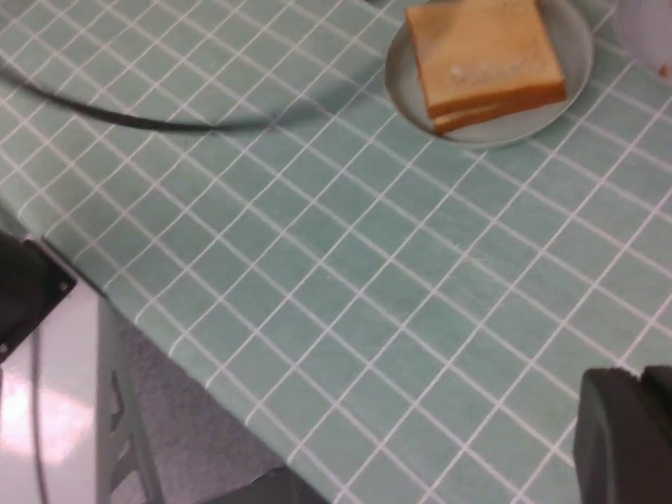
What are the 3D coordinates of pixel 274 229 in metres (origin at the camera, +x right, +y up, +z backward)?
(-0.056, 0.020, -0.585)

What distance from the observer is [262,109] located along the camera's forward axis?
25.69 inches

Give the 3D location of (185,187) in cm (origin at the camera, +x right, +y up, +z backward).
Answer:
(-14.6, 6.3, -63.4)

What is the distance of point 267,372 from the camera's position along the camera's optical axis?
0.525 metres

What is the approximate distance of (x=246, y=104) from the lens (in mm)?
661

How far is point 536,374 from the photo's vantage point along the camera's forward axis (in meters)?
0.467

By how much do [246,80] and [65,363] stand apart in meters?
0.328

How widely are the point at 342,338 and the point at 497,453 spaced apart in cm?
15.1

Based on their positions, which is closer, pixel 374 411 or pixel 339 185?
pixel 374 411

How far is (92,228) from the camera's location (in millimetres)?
641

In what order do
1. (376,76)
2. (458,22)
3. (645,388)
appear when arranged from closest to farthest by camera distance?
1. (645,388)
2. (458,22)
3. (376,76)

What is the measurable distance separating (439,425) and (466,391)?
0.033 metres

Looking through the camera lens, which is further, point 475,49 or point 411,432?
point 475,49

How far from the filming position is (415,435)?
18.55 inches

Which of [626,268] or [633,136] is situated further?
[633,136]

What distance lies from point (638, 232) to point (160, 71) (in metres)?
0.517

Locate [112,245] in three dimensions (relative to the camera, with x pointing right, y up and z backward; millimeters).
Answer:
(-213, 6, -626)

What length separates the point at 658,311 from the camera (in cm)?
46.3

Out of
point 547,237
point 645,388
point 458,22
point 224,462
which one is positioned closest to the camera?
point 645,388

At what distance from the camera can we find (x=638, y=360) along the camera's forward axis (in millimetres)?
451

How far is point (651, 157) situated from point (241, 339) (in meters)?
0.377

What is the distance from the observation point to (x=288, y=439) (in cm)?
49.5

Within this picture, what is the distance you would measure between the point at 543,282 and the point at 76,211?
1.499 ft
